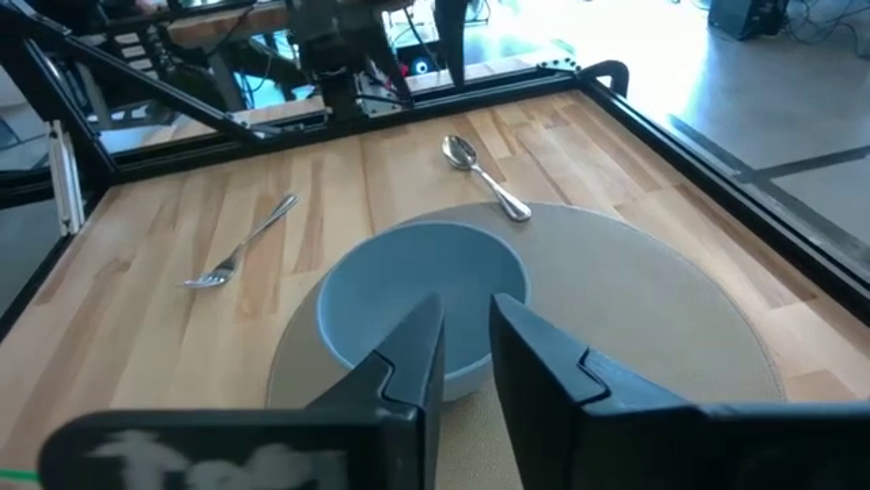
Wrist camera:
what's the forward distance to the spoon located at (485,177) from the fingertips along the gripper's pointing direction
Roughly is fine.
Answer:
0.42 m.
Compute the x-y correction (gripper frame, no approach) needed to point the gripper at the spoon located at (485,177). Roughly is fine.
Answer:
Right by 0.05 m, then down by 0.06 m.
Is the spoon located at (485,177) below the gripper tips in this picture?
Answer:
No.
